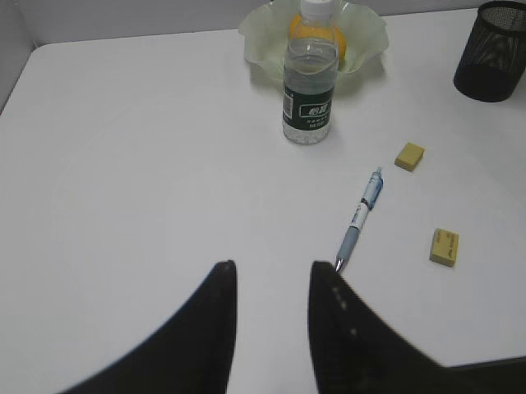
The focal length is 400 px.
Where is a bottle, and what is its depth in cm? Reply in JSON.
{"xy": [311, 57], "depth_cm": 41.9}
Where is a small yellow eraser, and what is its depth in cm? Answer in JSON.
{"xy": [412, 153], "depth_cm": 47.0}
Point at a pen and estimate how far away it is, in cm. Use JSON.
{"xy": [375, 185], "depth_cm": 44.5}
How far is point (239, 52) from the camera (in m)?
0.642
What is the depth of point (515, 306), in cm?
35.9
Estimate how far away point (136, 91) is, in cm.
58.3
